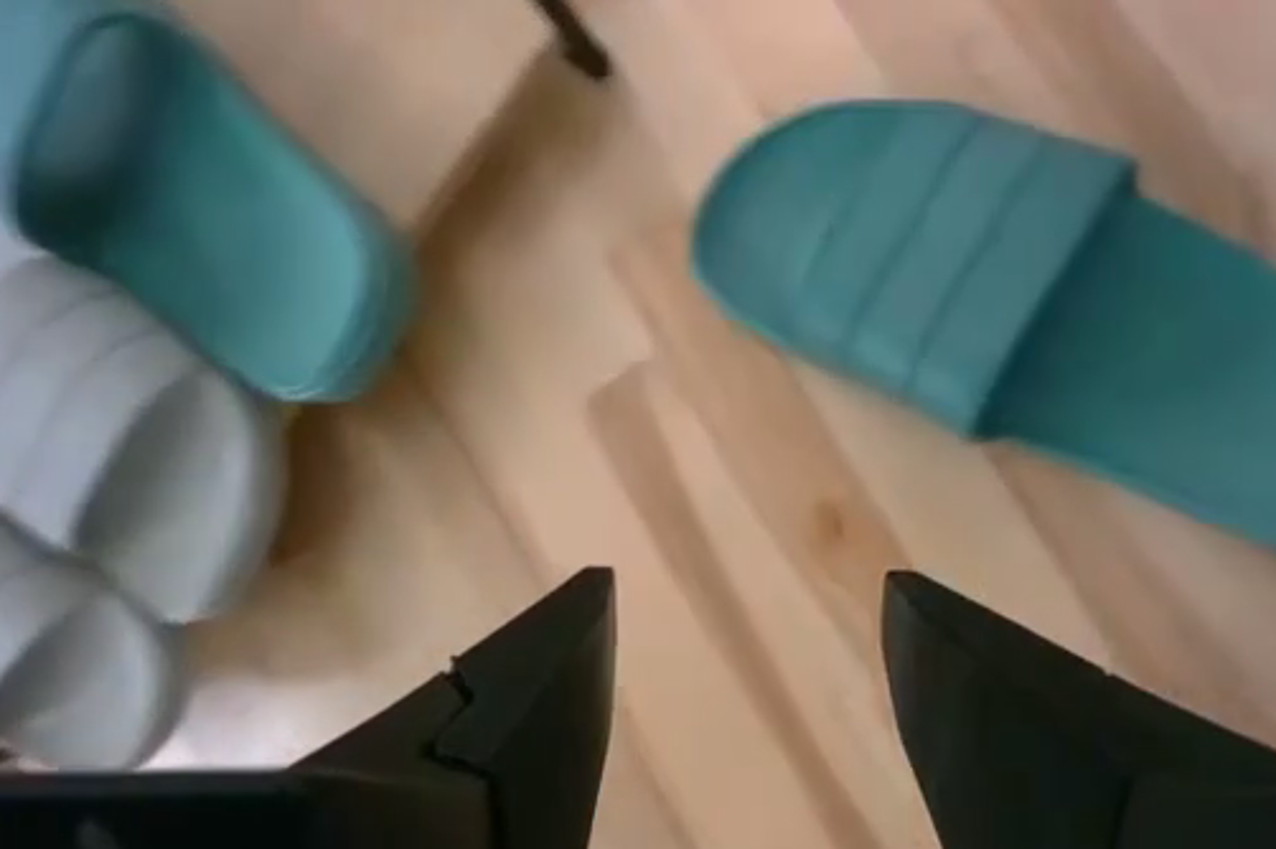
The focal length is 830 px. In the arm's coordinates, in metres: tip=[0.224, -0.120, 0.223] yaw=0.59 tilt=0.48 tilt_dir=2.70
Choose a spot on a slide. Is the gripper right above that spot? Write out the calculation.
Slide: pixel (1076, 298)
Where the gripper would land: (851, 539)
Gap right in the image ≈ 0.078 m
Gap up in the image ≈ 0.082 m
Image right, in the arm's axes = (cos(yaw), sin(yaw)) = (cos(0.59), sin(0.59)) = (0.831, 0.556)
Image up, in the arm's axes = (-sin(yaw), cos(yaw)) = (-0.556, 0.831)
Move = gap right × image right + gap up × image up = 0.078 × (0.831, 0.556) + 0.082 × (-0.556, 0.831) = (0.019, 0.112) m
New position = tip + move = (0.224, -0.120) + (0.019, 0.112) = (0.243, -0.008) m
Length of the move = √(0.019² + 0.112²) = 0.114 m
Lined up (within 0.02 m)? 0.114 ≥ 0.02, so no
